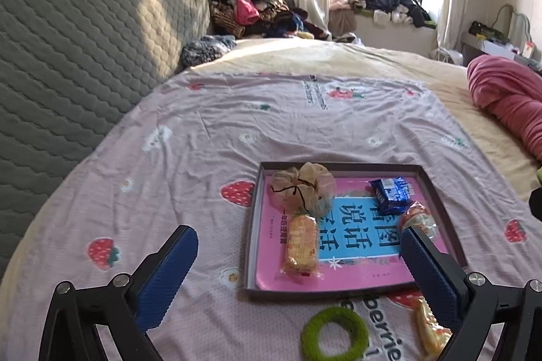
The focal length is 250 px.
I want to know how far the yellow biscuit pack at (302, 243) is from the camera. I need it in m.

0.298 m

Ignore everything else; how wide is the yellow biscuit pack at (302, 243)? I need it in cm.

4.0 cm

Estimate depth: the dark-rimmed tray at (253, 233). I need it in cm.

31.9 cm

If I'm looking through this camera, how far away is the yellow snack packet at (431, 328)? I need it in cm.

19.8 cm

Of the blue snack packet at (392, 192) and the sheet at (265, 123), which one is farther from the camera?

The sheet

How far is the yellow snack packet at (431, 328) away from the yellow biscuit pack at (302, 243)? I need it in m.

0.198 m

